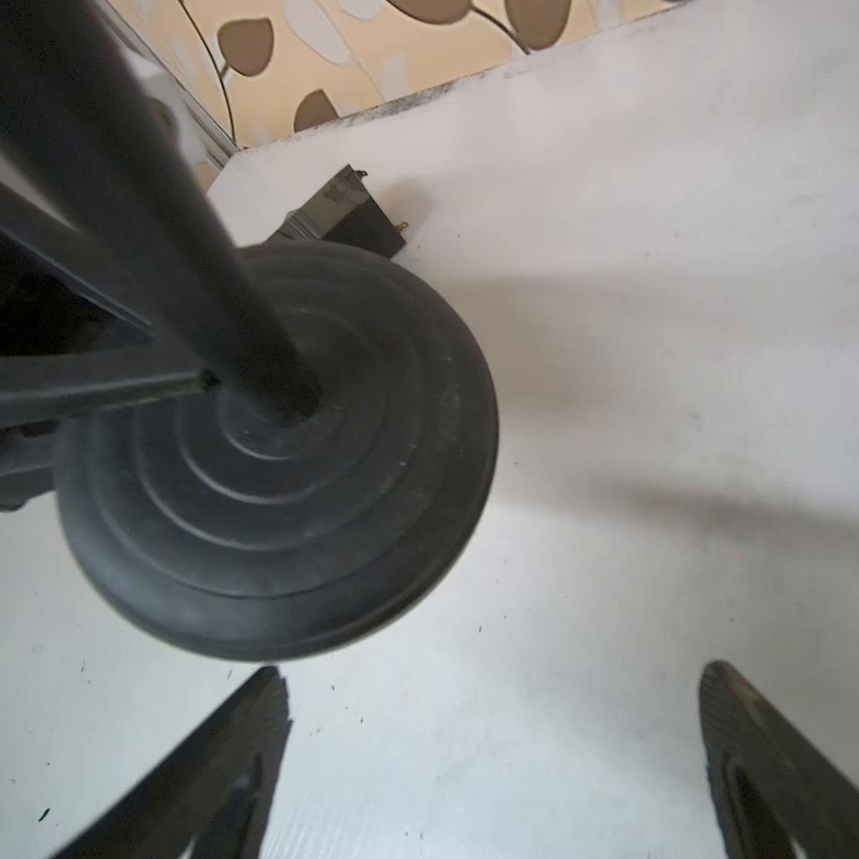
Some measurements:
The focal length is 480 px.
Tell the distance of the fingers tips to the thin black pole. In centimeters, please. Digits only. 10.5
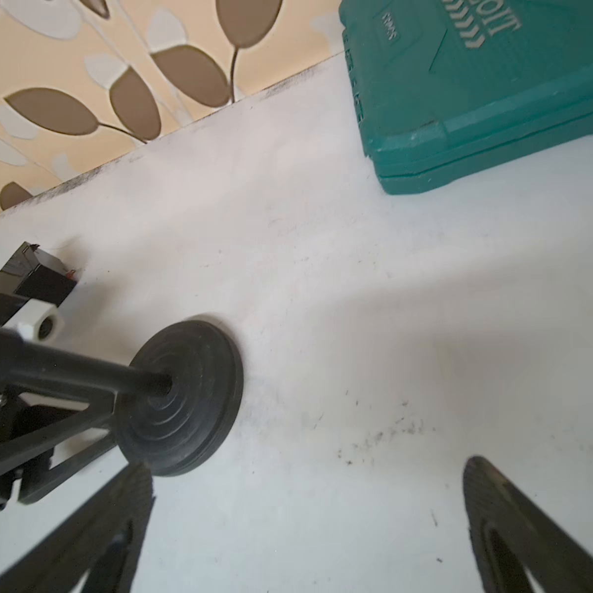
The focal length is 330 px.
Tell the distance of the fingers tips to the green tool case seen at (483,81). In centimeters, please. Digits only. 24.4
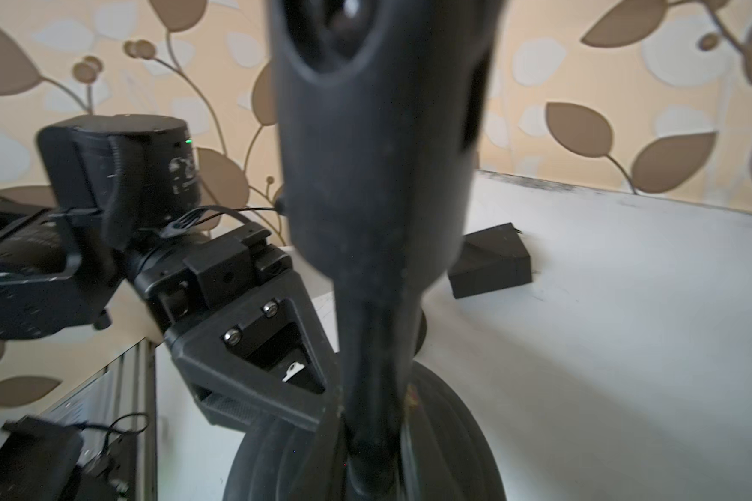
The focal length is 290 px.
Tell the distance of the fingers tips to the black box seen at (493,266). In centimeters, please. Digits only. 31.0
